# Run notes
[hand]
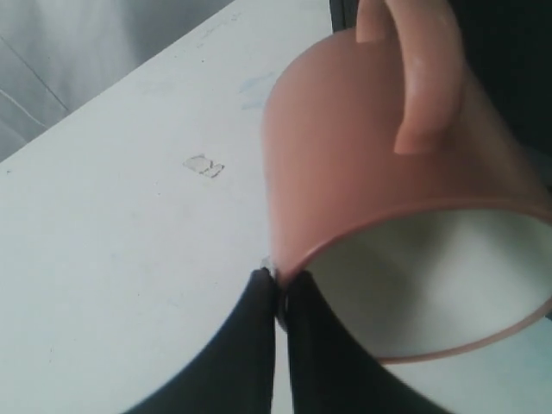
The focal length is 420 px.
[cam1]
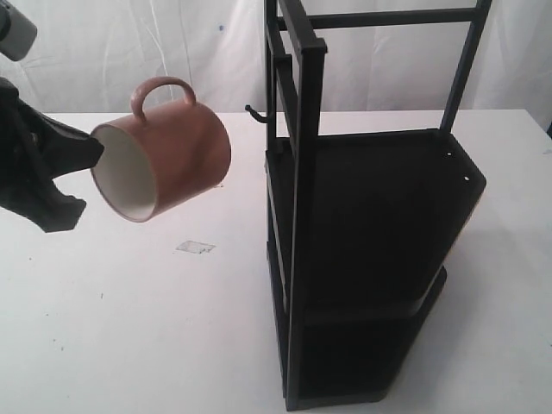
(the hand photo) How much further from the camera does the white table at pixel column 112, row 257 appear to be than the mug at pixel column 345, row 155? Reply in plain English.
It's 35 cm deeper.

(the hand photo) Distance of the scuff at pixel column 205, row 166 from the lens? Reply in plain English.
That's 50 cm.

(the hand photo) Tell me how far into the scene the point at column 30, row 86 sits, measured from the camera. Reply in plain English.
I'd estimate 63 cm.

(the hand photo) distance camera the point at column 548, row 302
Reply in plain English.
About 12 cm.

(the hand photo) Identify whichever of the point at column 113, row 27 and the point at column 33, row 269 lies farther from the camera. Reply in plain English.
The point at column 113, row 27, I'd say.

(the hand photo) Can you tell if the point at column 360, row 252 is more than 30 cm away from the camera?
no

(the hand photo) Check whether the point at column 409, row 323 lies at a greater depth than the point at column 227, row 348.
yes

